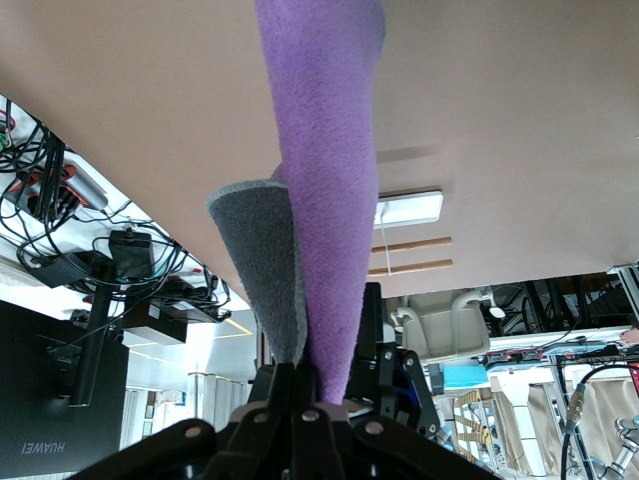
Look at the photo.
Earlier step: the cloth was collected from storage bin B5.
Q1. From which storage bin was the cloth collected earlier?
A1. It was collected from storage bin B5.

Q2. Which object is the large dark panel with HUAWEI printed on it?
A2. It is a monitor, seen from behind.

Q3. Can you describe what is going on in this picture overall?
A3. A dark gripper at the bottom of the view is holding a soft purple and grey cloth against a plain beige surface. The room appears upside down, with a black monitor and a tangle of cables on the left. More equipment, cables and a pale chair-like object are visible on the right.

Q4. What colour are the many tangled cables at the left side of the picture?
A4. The tangled cables are black.

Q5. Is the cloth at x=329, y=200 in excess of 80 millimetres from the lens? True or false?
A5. True.

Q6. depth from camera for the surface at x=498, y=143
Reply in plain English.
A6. 609 millimetres from the camera.

